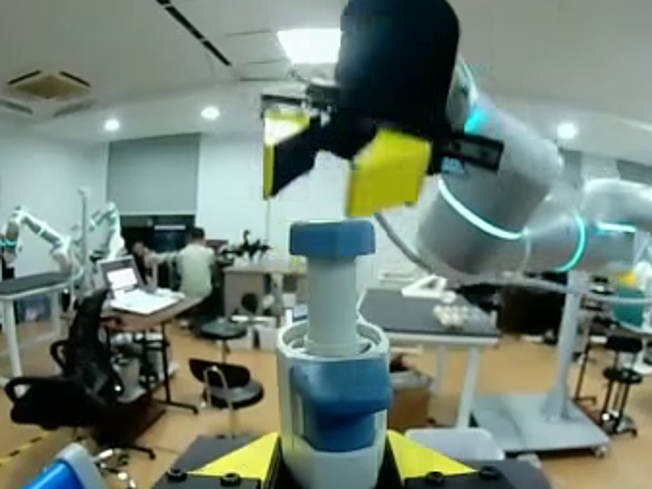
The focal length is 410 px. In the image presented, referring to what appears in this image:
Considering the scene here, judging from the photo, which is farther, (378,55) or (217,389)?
(217,389)

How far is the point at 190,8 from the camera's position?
2.287 m

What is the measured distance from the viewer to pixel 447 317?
188.9cm

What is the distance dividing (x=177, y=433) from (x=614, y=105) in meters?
4.705

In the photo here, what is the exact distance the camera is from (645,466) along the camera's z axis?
156.0 centimetres

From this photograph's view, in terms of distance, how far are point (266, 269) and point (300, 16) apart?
2.403 m

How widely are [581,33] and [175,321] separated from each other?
487.9cm

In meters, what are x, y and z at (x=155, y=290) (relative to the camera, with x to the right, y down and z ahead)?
(-1.046, 0.271, 2.363)

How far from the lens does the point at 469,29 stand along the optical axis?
97.98 inches

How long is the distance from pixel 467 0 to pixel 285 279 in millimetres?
3253

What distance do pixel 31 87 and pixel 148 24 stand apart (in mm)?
1765

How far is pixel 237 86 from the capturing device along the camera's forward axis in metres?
3.788

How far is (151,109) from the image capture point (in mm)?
4173

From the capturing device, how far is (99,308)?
1.564 metres

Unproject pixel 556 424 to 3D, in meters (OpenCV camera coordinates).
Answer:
(1.410, 1.066, 2.044)

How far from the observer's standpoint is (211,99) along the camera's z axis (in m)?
4.034

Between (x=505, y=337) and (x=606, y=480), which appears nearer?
(x=606, y=480)

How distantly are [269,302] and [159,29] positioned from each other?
9.105 ft

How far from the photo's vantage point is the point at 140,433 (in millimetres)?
2013

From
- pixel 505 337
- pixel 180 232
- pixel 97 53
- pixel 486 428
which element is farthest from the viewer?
pixel 180 232

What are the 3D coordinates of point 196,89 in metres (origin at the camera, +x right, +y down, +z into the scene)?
(-1.296, -1.582, 3.802)

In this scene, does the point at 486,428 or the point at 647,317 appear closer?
the point at 486,428

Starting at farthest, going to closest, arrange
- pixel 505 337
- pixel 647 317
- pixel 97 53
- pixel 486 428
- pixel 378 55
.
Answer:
1. pixel 505 337
2. pixel 647 317
3. pixel 97 53
4. pixel 486 428
5. pixel 378 55
